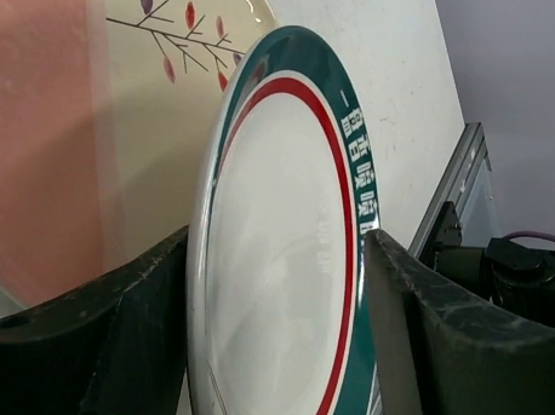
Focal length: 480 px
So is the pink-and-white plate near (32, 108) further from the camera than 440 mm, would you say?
No
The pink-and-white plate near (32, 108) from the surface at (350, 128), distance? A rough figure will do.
Around 144 mm
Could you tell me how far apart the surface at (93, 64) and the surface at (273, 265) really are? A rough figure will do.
Around 115 mm
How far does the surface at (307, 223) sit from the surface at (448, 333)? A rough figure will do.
Around 152 mm
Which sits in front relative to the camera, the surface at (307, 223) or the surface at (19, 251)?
The surface at (19, 251)
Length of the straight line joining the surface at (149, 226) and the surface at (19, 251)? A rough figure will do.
Around 60 mm
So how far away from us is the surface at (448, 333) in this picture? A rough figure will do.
Around 68 mm
